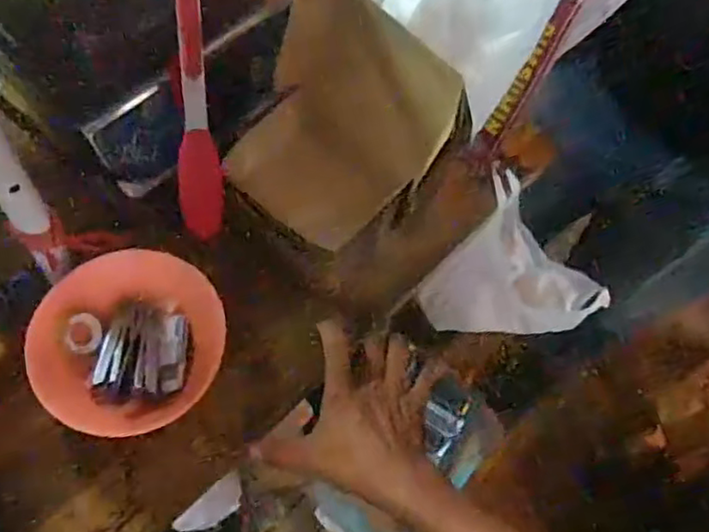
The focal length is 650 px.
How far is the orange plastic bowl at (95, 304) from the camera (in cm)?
57.4
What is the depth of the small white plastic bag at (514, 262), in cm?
77.2
